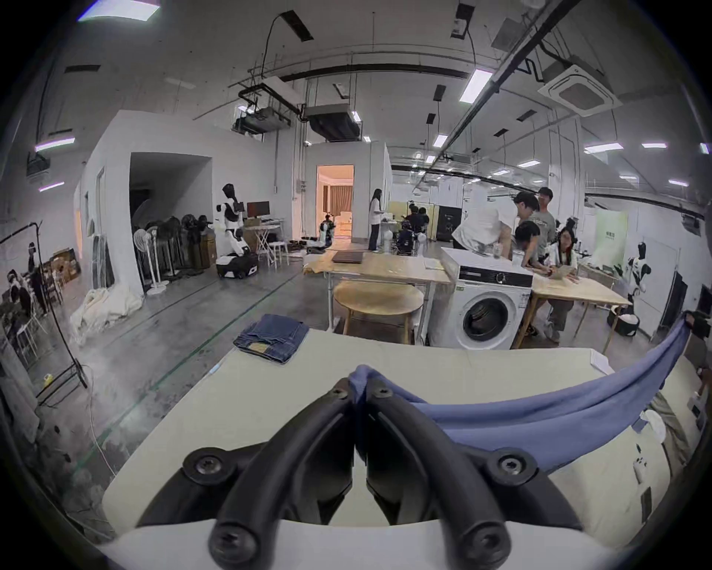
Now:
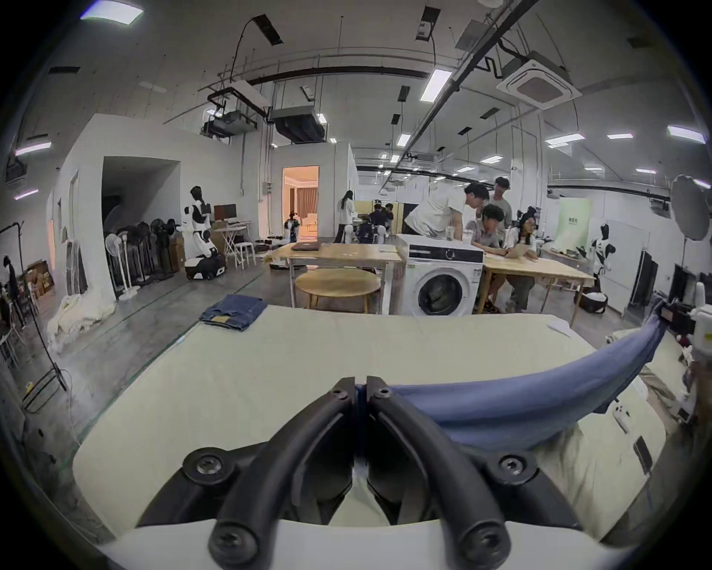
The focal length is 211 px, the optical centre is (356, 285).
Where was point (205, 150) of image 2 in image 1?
[237, 146]
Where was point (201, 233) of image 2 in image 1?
[234, 231]
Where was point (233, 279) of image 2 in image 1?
[266, 279]
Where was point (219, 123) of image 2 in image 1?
[251, 119]
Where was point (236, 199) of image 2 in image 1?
[270, 196]
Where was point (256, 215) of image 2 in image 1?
[289, 213]
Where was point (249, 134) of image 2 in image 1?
[283, 131]
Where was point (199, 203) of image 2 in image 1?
[232, 201]
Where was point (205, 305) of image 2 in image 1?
[237, 309]
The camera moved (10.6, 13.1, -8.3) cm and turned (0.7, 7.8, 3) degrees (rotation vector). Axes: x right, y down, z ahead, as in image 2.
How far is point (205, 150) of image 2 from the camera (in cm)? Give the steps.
Match in image 1: (237, 146)
Lens distortion: too large to triangulate
Estimated depth: about 348.3 cm
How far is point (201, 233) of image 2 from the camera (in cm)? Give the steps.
Match in image 1: (234, 231)
Lens distortion: too large to triangulate
Estimated depth: about 281.5 cm
